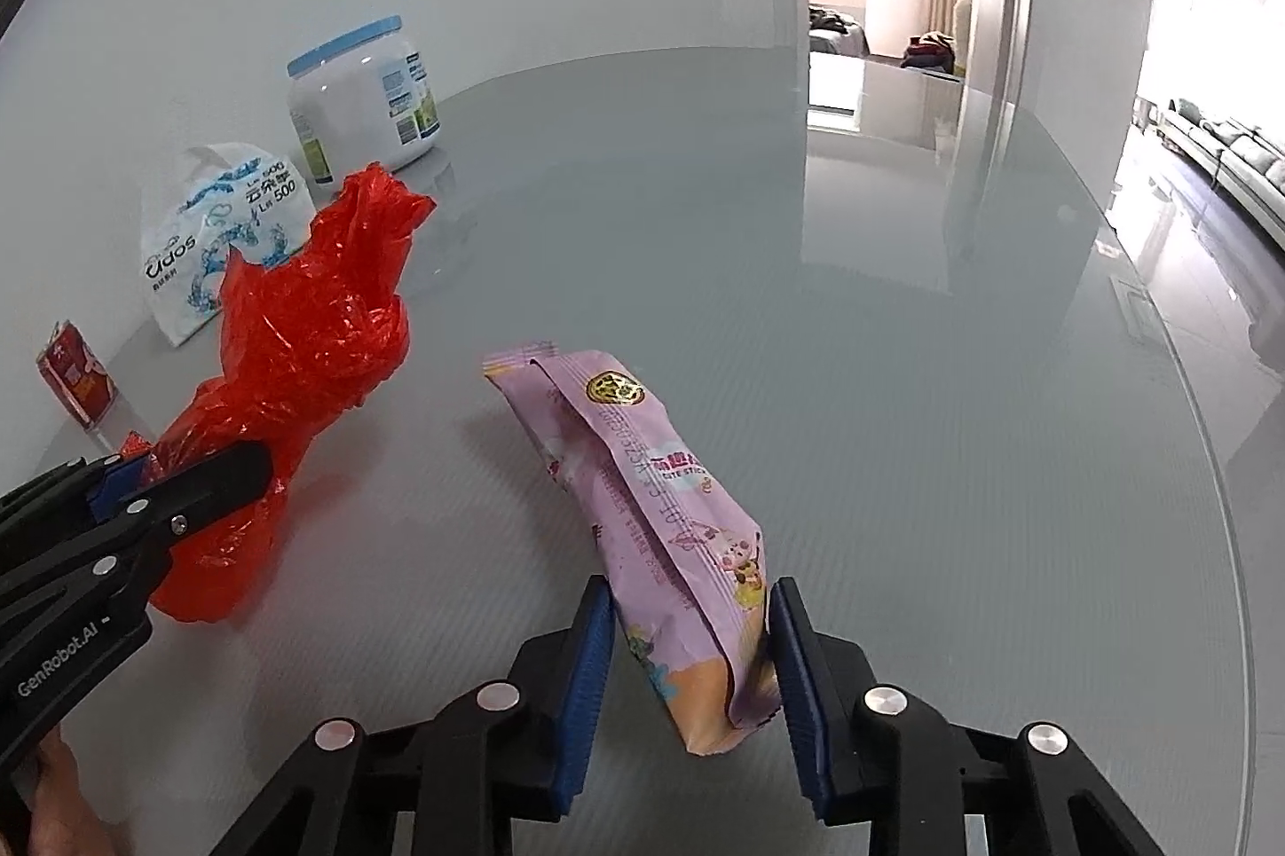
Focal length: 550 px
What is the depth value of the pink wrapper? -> roughly 12.1 cm
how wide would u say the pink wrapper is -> roughly 3.3 cm
